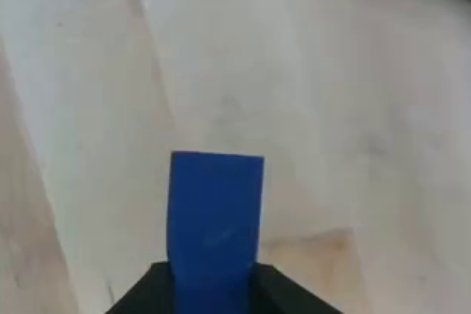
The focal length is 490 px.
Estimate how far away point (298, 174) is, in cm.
14.8
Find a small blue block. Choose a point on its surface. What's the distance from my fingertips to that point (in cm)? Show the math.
Where the fingertips would meet: at (220, 289), depth ~ 10.9 cm
Small blue block: at (213, 178), depth ~ 9.7 cm
Ahead = object depth - fingertip depth = 9.7 - 10.9 = -1.2 cm
Right of the fingertips ~ -0.2 cm
Down from the fingertips ~ -2.4 cm
Distance = sqrt(ahead**2 + right**2 + down**2) = sqrt((-1.2)**2 + (-0.2)**2 + (-2.4)**2) = 2.7 cm
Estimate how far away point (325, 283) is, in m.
0.150
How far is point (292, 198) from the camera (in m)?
0.149
